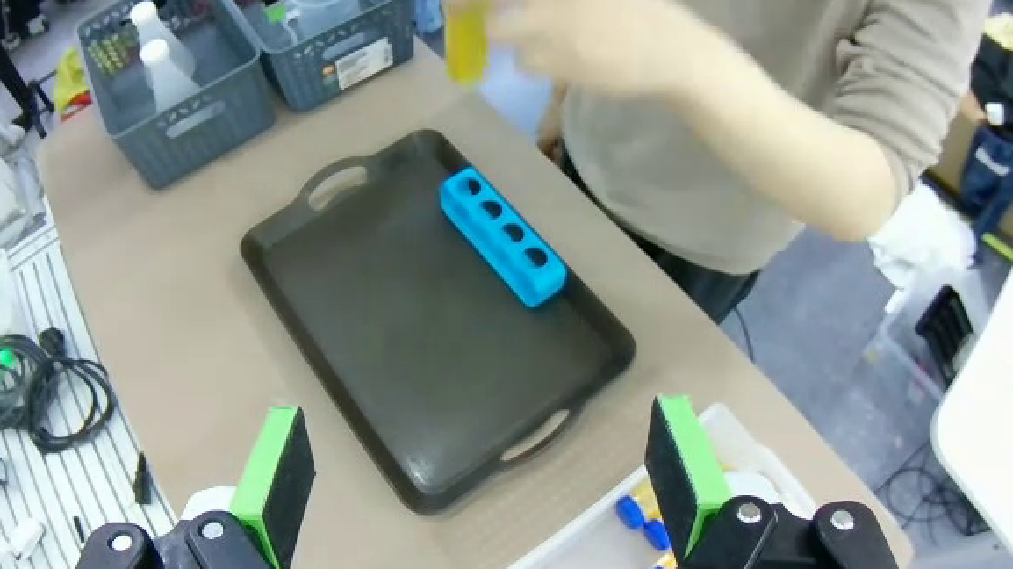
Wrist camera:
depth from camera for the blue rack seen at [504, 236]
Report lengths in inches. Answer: Maybe 26.4in.
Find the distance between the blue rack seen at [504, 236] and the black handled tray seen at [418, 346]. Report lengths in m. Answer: About 0.149m.
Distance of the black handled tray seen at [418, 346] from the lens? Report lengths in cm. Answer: About 67.0cm from the camera.
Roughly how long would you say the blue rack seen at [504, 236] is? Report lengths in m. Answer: Roughly 0.178m.
